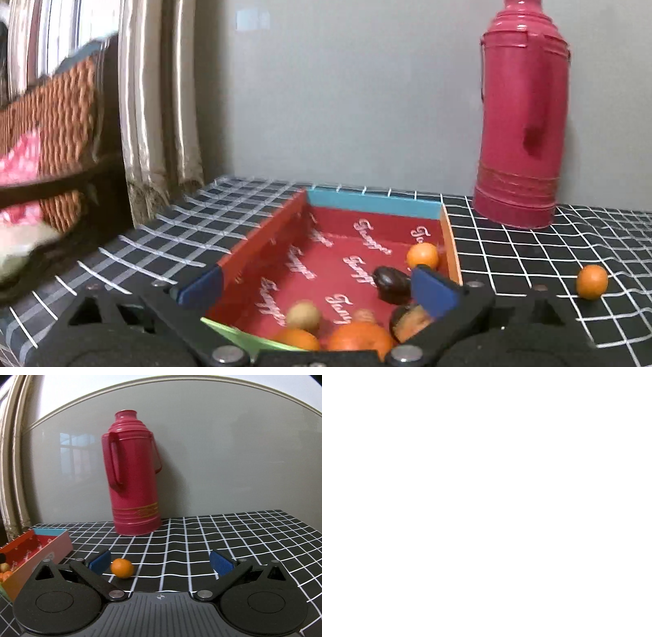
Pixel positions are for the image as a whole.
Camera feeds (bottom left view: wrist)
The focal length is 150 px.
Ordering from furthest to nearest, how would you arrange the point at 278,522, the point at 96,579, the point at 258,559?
the point at 278,522, the point at 258,559, the point at 96,579

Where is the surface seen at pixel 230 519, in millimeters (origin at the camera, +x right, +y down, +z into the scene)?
(232, 17, 456)

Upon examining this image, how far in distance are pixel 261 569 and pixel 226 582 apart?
30 millimetres

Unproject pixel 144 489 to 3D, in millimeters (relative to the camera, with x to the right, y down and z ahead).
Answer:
(-41, -67, 396)

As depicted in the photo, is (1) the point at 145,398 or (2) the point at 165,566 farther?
(1) the point at 145,398

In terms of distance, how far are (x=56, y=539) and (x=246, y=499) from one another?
24.48 inches

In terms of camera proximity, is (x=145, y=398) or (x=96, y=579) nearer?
(x=96, y=579)

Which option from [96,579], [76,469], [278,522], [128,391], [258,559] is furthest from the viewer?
[76,469]

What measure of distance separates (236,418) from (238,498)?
1.021ft

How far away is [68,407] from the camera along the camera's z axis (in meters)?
0.455

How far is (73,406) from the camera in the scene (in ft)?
1.489

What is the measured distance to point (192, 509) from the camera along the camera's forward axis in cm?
53.4

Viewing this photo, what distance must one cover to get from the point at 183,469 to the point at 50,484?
2.009 feet

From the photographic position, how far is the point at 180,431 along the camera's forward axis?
18.18 inches

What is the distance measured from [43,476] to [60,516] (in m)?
0.231

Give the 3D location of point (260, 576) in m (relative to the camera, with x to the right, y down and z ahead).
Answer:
(0.054, 0.033, 0.062)

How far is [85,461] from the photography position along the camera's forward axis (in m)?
0.524

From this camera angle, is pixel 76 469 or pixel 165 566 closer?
pixel 165 566

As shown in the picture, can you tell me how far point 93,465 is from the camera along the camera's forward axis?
52.6cm

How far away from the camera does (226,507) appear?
517 mm

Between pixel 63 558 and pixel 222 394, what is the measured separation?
2.448ft

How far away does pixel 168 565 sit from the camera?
0.274m

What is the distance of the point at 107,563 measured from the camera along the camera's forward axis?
116 mm
